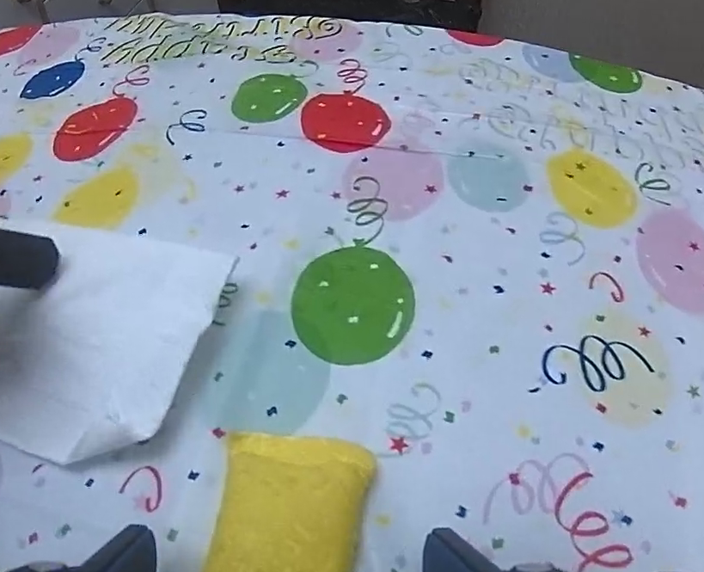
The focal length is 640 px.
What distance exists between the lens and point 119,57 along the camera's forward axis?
14.03 inches

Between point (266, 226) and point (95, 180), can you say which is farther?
point (95, 180)

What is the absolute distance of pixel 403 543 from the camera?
0.174m

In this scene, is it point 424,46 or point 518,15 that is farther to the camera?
point 518,15

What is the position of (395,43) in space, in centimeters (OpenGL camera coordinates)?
(2.7, 14.0, -34.9)

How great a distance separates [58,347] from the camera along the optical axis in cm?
20.9

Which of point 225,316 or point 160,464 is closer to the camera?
point 160,464

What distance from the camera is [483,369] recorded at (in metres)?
0.211

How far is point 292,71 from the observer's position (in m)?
0.328

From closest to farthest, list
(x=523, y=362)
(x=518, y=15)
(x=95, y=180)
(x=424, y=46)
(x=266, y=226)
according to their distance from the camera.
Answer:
(x=523, y=362) < (x=266, y=226) < (x=95, y=180) < (x=424, y=46) < (x=518, y=15)

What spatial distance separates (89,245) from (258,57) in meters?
0.163

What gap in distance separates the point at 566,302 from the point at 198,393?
0.447 ft

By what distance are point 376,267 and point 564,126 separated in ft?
0.439

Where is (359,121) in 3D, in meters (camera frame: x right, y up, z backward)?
(0.004, 0.078, -0.298)

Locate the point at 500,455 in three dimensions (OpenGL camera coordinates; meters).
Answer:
(0.047, -0.051, -0.191)

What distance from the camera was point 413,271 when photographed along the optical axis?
239 millimetres

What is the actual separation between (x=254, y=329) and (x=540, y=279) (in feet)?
0.355

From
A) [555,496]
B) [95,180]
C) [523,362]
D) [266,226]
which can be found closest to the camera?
[555,496]

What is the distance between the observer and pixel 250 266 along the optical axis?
242 millimetres

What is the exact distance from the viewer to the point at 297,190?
10.55 inches

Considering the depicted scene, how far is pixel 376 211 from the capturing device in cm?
25.9

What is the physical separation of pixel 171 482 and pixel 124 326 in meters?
0.057

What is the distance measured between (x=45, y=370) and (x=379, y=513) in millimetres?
126
